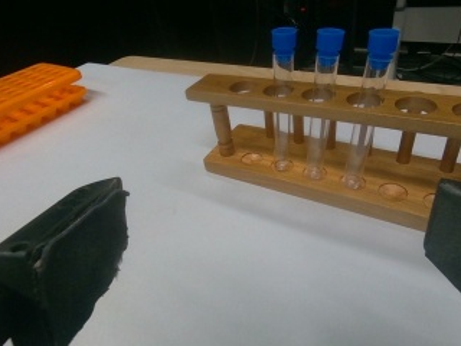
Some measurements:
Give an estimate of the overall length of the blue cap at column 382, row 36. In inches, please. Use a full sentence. Measured end to end, the blue cap at column 382, row 36 is approximately 0.8 in.
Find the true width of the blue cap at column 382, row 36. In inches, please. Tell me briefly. The blue cap at column 382, row 36 measures 0.6 in across.
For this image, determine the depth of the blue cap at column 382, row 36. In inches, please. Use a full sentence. From where the picture was taken, the blue cap at column 382, row 36 is about 6.8 in away.
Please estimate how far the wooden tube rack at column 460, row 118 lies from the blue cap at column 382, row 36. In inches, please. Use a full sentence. Between the wooden tube rack at column 460, row 118 and the blue cap at column 382, row 36, the distance is 2.4 in.
